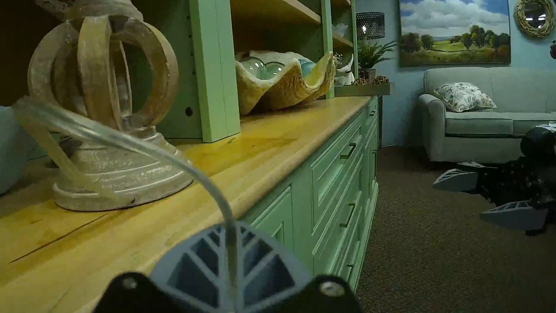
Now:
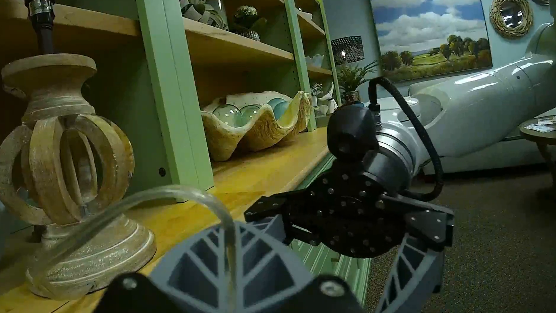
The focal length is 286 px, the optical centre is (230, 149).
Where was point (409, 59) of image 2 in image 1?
[429, 43]
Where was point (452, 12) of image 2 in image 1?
[478, 2]
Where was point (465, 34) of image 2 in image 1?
[488, 26]
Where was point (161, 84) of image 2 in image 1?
[200, 15]
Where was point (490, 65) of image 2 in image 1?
[508, 62]
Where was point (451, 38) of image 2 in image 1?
[474, 28]
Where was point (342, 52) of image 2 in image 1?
[363, 27]
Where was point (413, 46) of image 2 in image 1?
[435, 31]
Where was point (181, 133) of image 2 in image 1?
[215, 71]
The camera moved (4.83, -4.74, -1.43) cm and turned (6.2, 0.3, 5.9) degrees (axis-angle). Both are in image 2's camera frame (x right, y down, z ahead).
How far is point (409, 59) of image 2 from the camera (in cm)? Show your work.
Match in image 1: (429, 43)
Lens distortion: too large to triangulate
Depth by eye ≈ 297.8 cm
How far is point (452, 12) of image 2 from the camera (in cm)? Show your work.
Match in image 1: (478, 2)
Lens distortion: too large to triangulate
Depth by eye ≈ 266.7 cm
